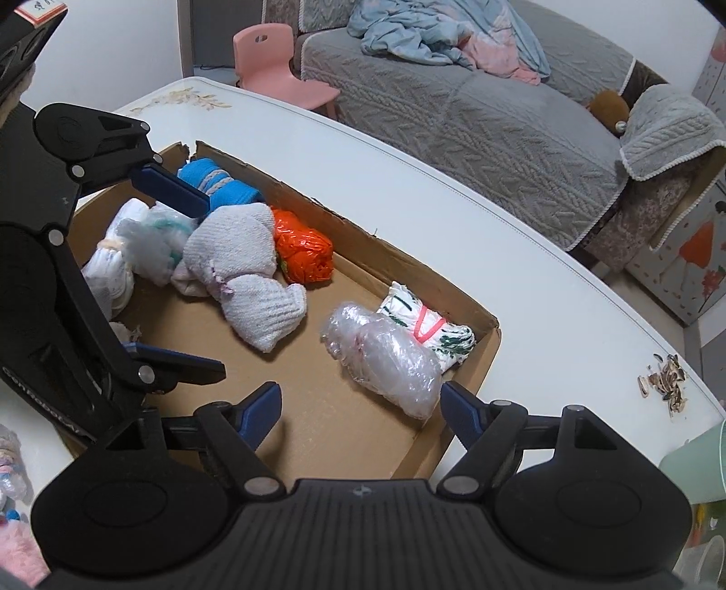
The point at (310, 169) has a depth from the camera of 12.8 inches.
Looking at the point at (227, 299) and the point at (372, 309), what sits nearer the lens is the point at (227, 299).
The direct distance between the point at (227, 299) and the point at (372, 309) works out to 3.9 inches.
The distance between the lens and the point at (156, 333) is 8.1 inches.
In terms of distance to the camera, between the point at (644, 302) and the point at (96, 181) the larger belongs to the point at (644, 302).
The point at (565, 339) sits 10.1 inches from the camera.
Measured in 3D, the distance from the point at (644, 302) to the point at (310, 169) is 53.7 inches.
